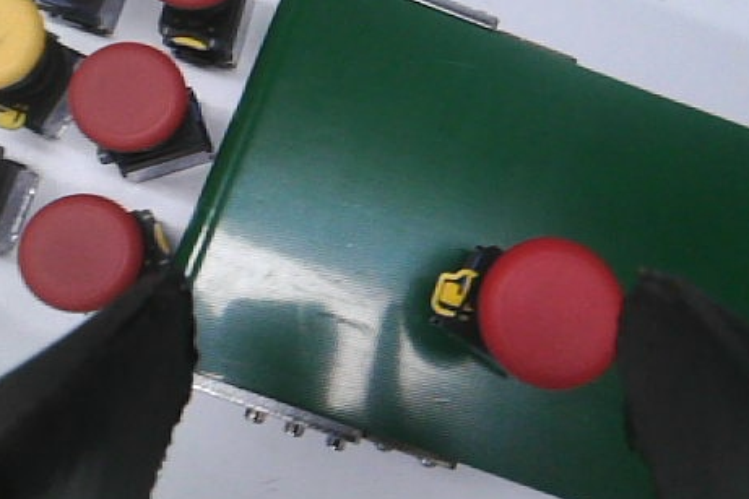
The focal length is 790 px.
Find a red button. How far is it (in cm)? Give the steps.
Position in the image: (551, 295)
Endpoints: (537, 385), (559, 237)
Span in the image = sqrt((559 - 537)^2 + (385 - 237)^2) = 150 px
True span: about 3.7 cm
Depth = focal length * true span / span in the image = 790 * 3.7 / 150 = 19.5 cm
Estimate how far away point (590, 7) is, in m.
0.38
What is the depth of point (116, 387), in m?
0.09
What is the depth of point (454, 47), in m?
0.29
